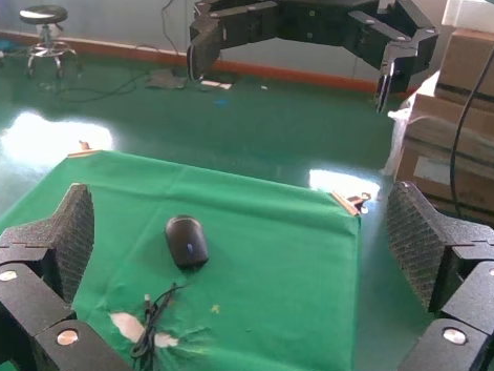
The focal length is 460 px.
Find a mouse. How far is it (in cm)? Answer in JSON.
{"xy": [185, 235], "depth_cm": 69.7}
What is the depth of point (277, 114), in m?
2.90
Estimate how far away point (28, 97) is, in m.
2.99
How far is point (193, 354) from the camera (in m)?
0.57
